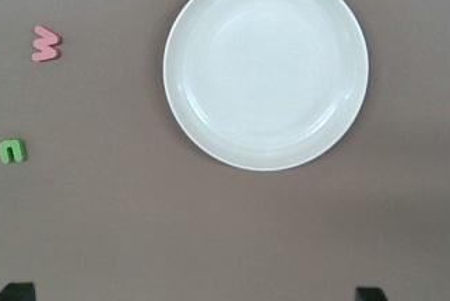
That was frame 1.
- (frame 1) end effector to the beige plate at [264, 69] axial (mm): 386
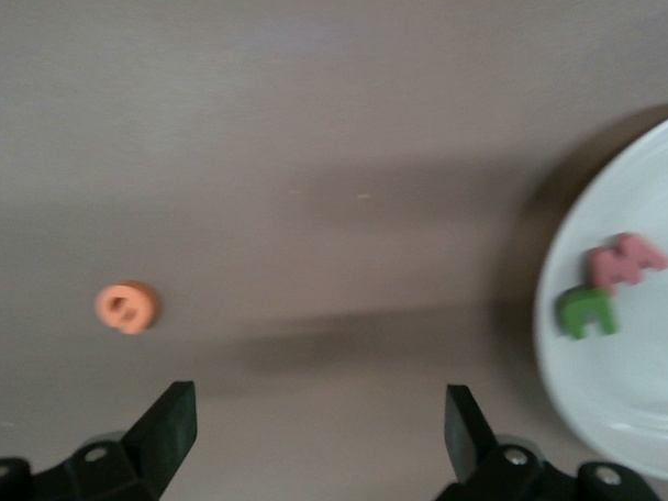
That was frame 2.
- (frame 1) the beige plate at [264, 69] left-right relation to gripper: right
